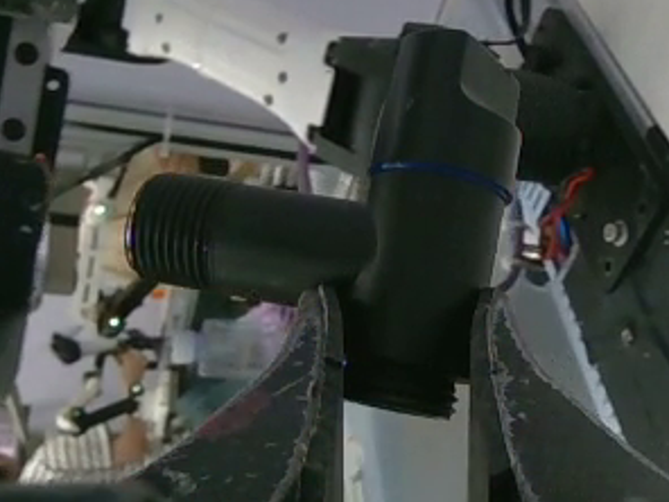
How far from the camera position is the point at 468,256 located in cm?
14.0

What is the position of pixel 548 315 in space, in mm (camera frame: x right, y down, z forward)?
(128, 39, 525)

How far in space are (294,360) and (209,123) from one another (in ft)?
2.447

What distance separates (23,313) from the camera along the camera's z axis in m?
0.233

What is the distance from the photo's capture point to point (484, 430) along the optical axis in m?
0.090

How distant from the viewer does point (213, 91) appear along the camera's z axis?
0.815 m

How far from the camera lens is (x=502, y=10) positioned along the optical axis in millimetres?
632

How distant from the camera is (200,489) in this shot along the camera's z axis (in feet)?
0.243

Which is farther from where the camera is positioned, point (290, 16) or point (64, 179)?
point (64, 179)

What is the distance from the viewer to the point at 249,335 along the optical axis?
0.920m

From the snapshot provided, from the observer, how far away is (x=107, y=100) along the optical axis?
2.670 feet

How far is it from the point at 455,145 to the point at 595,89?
372mm

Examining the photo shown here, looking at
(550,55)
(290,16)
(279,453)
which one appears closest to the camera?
(279,453)

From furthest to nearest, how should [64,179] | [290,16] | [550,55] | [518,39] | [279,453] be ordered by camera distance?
[64,179] > [518,39] > [550,55] > [290,16] > [279,453]

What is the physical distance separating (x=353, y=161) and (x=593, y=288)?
0.487 feet

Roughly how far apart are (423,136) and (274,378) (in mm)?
54

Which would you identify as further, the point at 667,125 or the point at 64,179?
the point at 64,179

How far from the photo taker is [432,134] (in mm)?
142

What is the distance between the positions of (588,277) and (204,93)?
1.476 feet

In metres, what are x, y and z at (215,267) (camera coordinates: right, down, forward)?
(-0.019, 0.003, 0.150)

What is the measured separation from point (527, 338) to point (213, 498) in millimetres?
501

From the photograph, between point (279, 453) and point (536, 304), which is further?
point (536, 304)

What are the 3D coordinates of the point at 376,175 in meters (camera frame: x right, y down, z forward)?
(0.007, -0.013, 0.146)
